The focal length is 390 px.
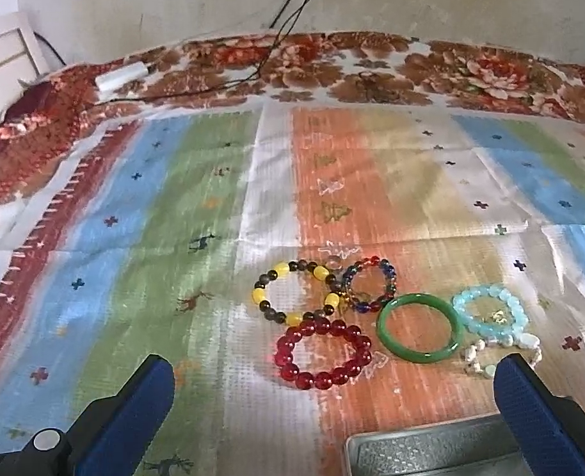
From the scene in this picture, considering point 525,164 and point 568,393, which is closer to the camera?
point 568,393

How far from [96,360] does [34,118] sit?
770mm

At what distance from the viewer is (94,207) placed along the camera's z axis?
1.591ft

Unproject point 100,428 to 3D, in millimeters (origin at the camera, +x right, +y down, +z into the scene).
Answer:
(-44, 41, 73)

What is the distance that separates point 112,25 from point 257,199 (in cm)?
90.6

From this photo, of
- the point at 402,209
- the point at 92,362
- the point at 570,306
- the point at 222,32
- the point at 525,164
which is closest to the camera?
the point at 92,362

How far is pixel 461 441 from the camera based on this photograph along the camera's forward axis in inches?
7.42

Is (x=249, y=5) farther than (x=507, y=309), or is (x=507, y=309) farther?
(x=249, y=5)

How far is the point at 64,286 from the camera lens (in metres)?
0.364

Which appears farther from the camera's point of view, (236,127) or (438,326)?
(236,127)

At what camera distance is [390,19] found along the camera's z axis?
3.150 feet

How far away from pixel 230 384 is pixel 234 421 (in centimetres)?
3.3

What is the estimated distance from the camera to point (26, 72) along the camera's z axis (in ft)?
2.982

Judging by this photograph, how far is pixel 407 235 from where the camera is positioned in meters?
0.416

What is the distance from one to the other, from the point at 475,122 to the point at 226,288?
23.98 inches

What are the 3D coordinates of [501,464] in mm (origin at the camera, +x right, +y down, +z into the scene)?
(135, 151, 203)

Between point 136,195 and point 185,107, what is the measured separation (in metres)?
0.334

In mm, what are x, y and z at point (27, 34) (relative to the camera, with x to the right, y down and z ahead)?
(-839, -625, 895)

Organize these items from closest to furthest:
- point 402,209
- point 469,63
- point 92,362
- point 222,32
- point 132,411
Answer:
1. point 132,411
2. point 92,362
3. point 402,209
4. point 469,63
5. point 222,32

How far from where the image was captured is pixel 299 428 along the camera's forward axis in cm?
24.6

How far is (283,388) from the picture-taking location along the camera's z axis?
0.896 ft

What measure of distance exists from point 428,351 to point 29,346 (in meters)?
0.359

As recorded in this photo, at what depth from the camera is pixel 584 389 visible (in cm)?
23.3
